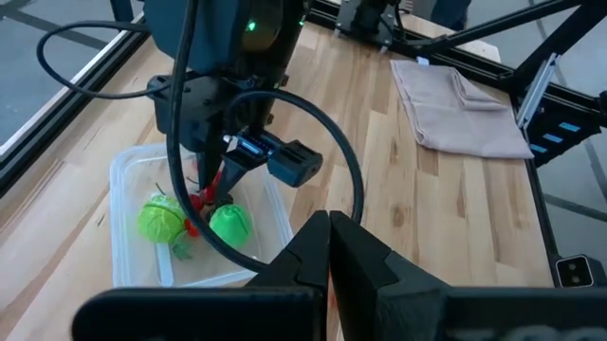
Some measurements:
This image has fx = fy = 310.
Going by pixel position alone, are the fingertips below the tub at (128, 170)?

yes

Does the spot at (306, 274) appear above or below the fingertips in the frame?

below

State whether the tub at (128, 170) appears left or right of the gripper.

left

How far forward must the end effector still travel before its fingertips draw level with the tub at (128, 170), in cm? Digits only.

26.8

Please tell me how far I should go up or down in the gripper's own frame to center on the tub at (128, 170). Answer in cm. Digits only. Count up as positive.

-7.3

